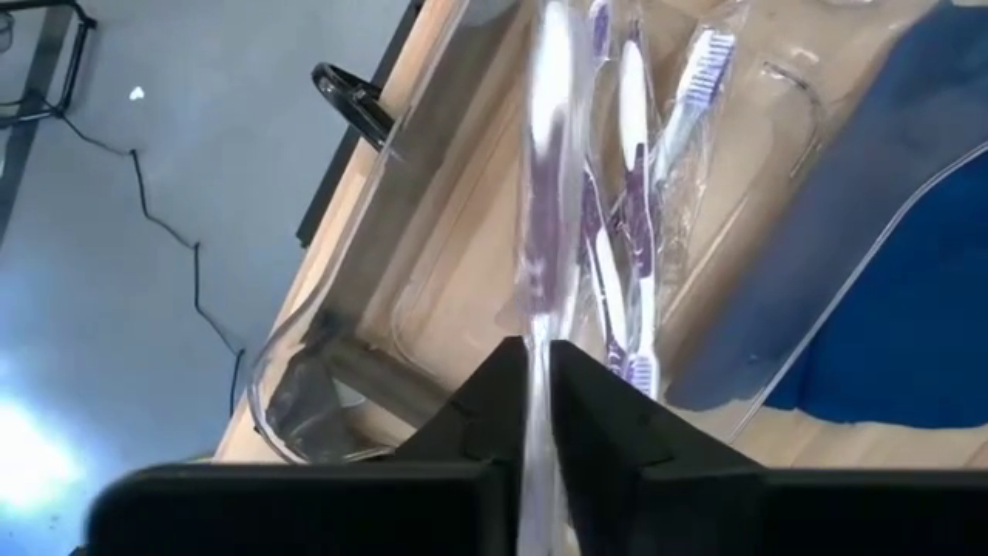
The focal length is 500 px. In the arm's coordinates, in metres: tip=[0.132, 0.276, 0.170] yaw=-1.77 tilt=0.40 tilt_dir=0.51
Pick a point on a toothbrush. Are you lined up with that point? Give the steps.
Toothbrush: pixel (598, 252)
Where the gripper would land: (594, 310)
Error right in the image ≈ 0.002 m
Error up in the image ≈ 0.028 m
Image right, in the arm's axes = (cos(yaw), sin(yaw)) = (cos(-1.77), sin(-1.77)) = (-0.198, -0.980)
Image up, in the arm's axes = (-sin(yaw), cos(yaw)) = (0.980, -0.198)
Move = error right * image right + error up * image up = 0.002 * (-0.198, -0.980) + 0.028 * (0.980, -0.198) = (0.027, -0.008) m
Goal = tip + move = (0.132, 0.276) + (0.027, -0.008) = (0.159, 0.268) m
Length of the move = sqrt(0.027^2 + (-0.008)^2) = 0.028 m
Lined up (within 0.02 m)? 0.028 >= 0.02, so no
